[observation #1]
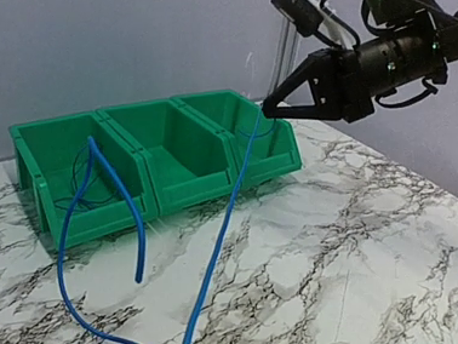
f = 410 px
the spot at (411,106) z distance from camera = 727 millimetres.
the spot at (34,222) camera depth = 435 millimetres.
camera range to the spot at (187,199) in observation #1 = 468 millimetres.
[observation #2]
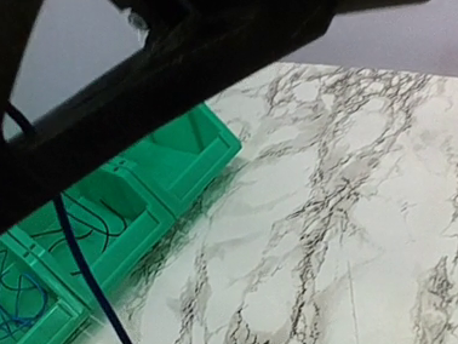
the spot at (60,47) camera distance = 541 millimetres.
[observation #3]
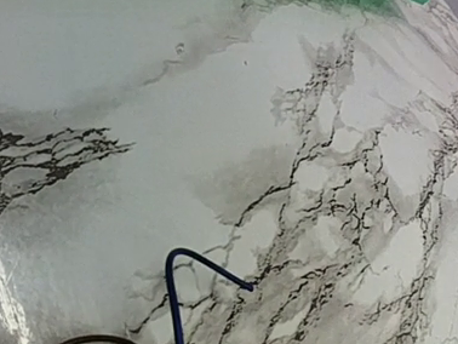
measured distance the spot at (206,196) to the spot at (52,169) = 53 millimetres.
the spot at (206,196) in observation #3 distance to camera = 141 millimetres.
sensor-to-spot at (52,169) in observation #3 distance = 115 millimetres.
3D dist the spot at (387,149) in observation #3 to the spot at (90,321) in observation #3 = 181 millimetres.
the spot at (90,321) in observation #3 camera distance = 102 millimetres.
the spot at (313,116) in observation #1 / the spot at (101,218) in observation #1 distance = 241 millimetres.
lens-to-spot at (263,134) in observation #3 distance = 169 millimetres.
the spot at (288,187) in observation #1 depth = 591 millimetres.
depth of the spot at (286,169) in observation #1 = 570 millimetres.
